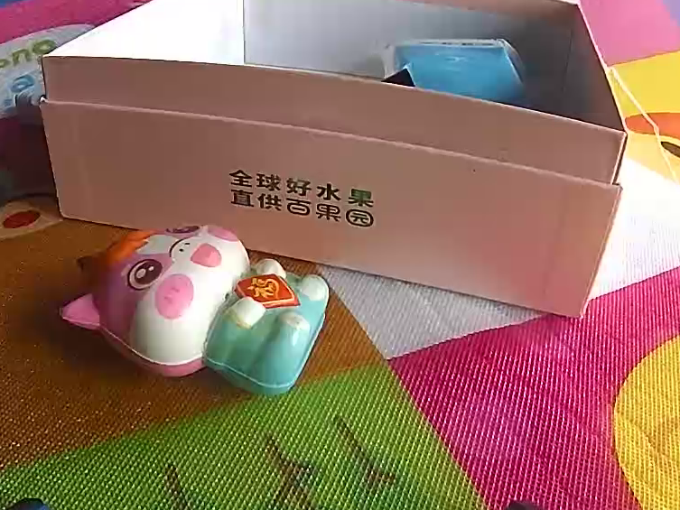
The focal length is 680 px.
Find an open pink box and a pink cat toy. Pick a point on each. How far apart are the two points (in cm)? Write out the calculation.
Open pink box: pixel (330, 190), depth: about 21.1 cm
Pink cat toy: pixel (203, 307), depth: about 17.1 cm
Offset across the image: about 5.4 cm
Depth offset = 21.1 - 17.1 = 4.0 cm
Distance = sqrt(offset across the image^2 + depth offset^2) = sqrt(5.4^2 + 4.0^2) = 6.7 cm
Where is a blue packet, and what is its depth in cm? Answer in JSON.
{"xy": [456, 68], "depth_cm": 26.3}
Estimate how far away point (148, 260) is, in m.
0.175
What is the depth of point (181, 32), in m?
0.306
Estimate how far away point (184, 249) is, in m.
0.177
